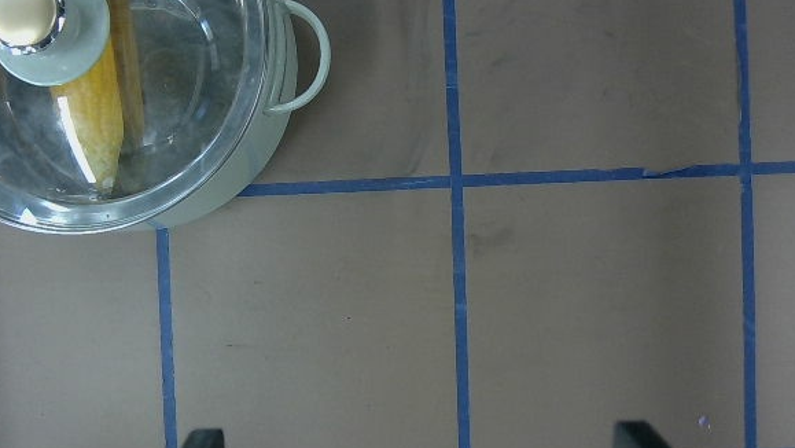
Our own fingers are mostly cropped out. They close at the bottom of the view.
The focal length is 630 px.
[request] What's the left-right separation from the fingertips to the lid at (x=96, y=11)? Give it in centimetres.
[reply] left 16.3
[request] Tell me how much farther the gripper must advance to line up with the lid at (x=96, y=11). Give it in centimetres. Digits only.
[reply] 20.7
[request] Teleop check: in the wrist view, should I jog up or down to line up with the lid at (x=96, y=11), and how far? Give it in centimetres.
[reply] up 14.7
